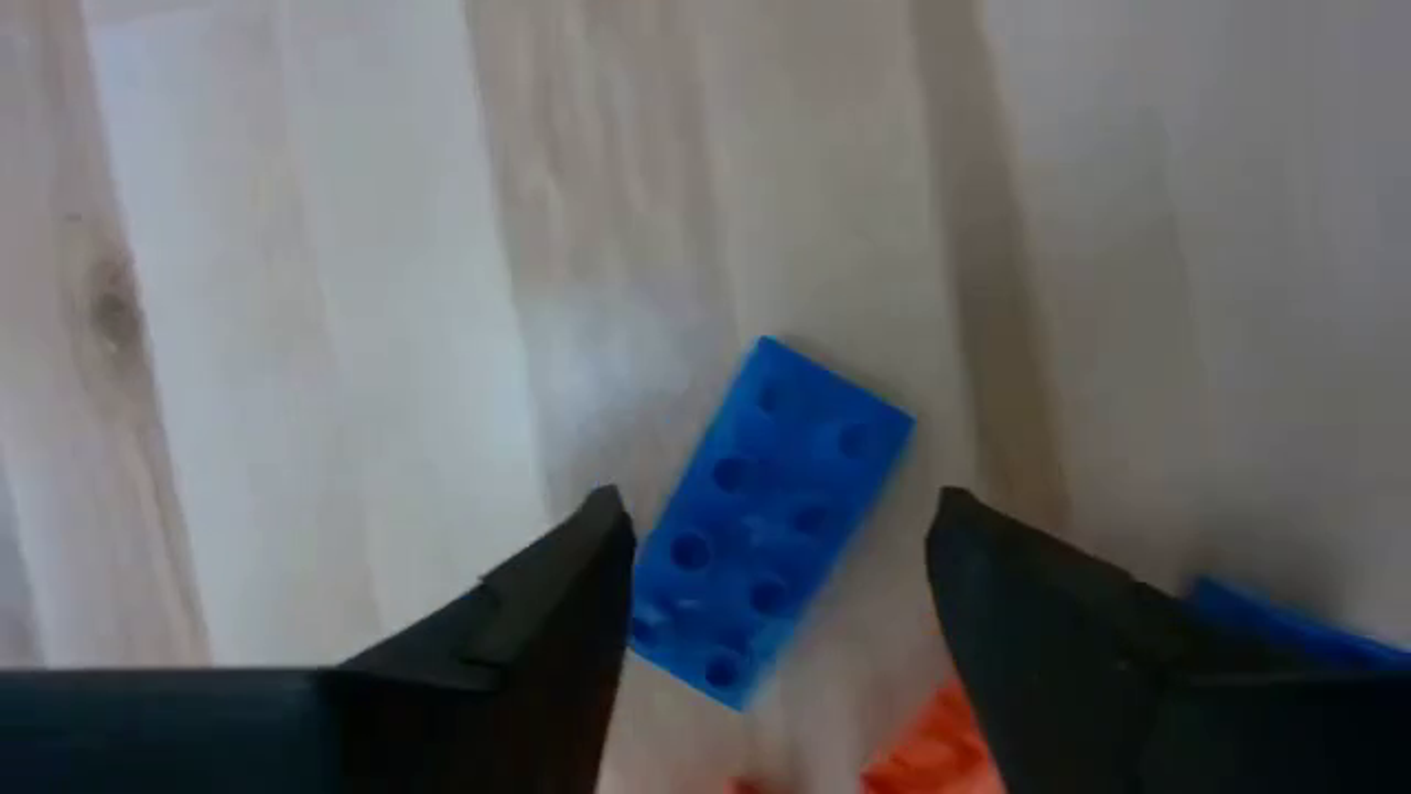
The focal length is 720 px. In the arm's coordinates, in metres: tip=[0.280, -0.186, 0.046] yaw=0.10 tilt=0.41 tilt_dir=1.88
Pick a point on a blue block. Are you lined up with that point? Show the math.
Blue block: at (770, 519)
Where the gripper would land: (778, 517)
Gap right in the image ≈ -0.002 m
Gap up in the image ≈ -0.001 m
Image right, in the arm's axes = (cos(yaw), sin(yaw)) = (cos(0.10), sin(0.10)) = (0.995, 0.100)
Image up, in the arm's axes = (-sin(yaw), cos(yaw)) = (-0.100, 0.995)
Move = gap right × image right + gap up × image up = -0.002 × (0.995, 0.100) + (-0.001) × (-0.100, 0.995) = (-0.002, -0.001) m
New position = tip + move = (0.280, -0.186) + (-0.002, -0.001) = (0.278, -0.187) m
Length of the move = √((-0.002)² + (-0.001)²) = 0.002 m
Lined up (within 0.02 m)? 0.002 < 0.02, so yes
